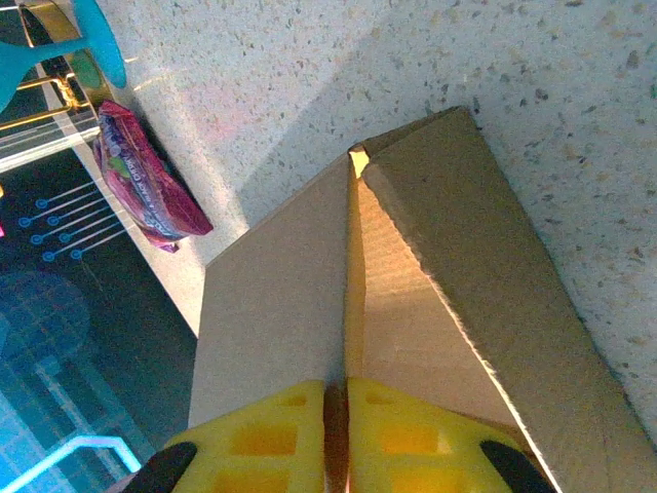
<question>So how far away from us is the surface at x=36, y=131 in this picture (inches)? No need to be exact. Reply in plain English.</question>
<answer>Measured from the camera, the surface at x=36, y=131 is 28 inches away.</answer>
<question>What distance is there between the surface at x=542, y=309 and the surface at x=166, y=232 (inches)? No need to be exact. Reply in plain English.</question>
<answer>Taking depth into account, the surface at x=542, y=309 and the surface at x=166, y=232 are 13 inches apart.</answer>
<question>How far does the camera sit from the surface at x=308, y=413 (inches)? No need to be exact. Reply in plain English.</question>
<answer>From the viewpoint of this photo, the surface at x=308, y=413 is 3 inches away.</answer>
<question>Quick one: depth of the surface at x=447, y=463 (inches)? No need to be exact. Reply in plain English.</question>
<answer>The scene depth at the surface at x=447, y=463 is 2 inches.</answer>
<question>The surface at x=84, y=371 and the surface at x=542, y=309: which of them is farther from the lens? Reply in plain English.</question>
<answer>Ranking the surface at x=84, y=371 and the surface at x=542, y=309 by depth, the farther comes out as the surface at x=84, y=371.</answer>
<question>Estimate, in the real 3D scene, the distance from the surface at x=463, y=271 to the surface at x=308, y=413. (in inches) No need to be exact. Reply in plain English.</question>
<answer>Between the surface at x=463, y=271 and the surface at x=308, y=413, the distance is 2 inches.</answer>
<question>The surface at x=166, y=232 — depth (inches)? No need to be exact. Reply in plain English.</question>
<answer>By my estimate, the surface at x=166, y=232 is 14 inches from the camera.</answer>
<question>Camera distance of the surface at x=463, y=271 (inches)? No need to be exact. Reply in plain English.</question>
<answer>Measured from the camera, the surface at x=463, y=271 is 4 inches away.</answer>
